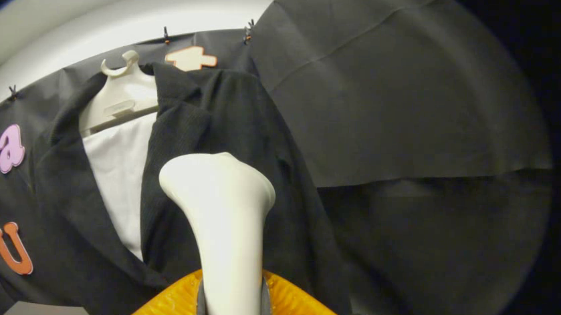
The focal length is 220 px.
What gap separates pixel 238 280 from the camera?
0.096 m

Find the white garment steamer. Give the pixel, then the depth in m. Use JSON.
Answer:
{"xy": [225, 240], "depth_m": 0.109}

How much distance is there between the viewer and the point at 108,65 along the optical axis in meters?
0.544

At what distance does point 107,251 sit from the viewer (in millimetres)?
144

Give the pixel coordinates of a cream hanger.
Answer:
(123,91)

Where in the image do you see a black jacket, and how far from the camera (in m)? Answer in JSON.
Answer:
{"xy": [232, 141], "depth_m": 0.216}

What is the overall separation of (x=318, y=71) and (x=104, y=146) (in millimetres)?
522

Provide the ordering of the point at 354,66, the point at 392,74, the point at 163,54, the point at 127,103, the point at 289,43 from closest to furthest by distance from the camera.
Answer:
1. the point at 127,103
2. the point at 392,74
3. the point at 354,66
4. the point at 289,43
5. the point at 163,54

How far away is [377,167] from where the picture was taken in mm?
462

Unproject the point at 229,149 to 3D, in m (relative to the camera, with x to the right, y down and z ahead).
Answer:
(-0.050, -0.010, 0.211)

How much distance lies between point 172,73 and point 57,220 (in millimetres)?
250

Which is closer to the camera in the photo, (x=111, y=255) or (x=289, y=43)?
(x=111, y=255)

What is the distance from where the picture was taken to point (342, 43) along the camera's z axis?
1.457ft

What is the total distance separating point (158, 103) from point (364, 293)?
0.814 metres

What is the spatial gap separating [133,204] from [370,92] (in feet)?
1.627

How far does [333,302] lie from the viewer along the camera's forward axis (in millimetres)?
221

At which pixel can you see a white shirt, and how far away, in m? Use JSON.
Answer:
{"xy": [123, 174], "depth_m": 0.192}

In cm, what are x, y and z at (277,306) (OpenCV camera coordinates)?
(0.3, 8.2, 8.1)

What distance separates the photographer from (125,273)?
0.490 feet

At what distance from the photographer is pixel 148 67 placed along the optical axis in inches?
9.14

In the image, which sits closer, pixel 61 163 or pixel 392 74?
pixel 61 163
